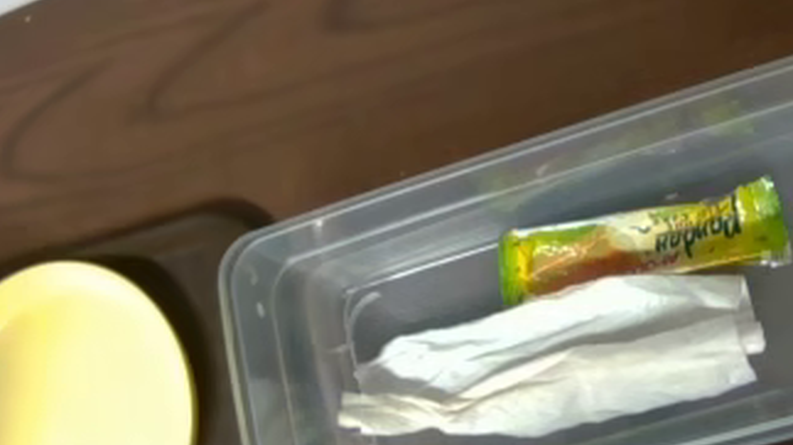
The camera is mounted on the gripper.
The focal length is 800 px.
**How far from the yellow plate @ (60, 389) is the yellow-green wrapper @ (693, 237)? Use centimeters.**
36.8 centimeters

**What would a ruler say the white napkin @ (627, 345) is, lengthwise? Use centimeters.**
19.5 centimeters

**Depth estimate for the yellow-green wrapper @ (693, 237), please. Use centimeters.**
36.5 centimeters

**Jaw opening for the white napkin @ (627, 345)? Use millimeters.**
62 millimeters

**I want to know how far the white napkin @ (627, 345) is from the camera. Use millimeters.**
359 millimeters

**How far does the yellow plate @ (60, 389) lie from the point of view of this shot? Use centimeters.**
47.3 centimeters

